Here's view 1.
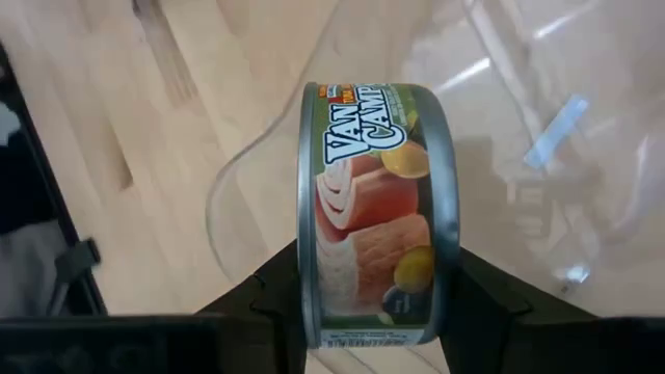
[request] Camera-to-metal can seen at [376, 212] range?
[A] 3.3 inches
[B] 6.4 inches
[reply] [A] 3.3 inches
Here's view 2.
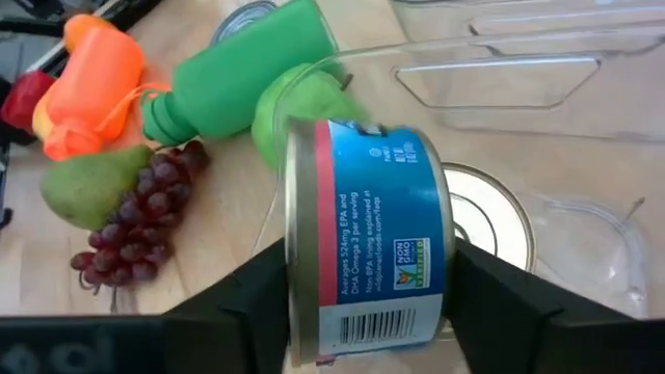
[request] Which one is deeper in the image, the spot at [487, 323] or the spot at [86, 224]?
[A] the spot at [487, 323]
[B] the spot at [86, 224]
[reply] [B] the spot at [86, 224]
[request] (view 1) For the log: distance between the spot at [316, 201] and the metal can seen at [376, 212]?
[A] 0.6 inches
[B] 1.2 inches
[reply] [A] 0.6 inches
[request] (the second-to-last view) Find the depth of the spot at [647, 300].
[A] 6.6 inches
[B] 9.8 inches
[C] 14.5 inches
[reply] [A] 6.6 inches
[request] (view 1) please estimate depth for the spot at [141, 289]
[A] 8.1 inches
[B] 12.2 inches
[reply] [B] 12.2 inches
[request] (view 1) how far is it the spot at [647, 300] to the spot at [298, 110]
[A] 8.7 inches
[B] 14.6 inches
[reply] [A] 8.7 inches
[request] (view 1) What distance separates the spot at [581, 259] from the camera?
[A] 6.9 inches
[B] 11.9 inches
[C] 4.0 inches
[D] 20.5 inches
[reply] [A] 6.9 inches
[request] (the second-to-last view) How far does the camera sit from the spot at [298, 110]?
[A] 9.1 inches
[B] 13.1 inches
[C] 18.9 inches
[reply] [A] 9.1 inches
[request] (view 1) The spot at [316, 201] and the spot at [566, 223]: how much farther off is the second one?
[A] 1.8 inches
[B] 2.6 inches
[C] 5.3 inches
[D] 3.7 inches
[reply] [D] 3.7 inches
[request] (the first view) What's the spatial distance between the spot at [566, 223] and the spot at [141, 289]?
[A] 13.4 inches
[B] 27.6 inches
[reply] [A] 13.4 inches
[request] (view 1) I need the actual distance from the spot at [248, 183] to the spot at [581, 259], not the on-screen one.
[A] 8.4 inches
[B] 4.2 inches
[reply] [A] 8.4 inches
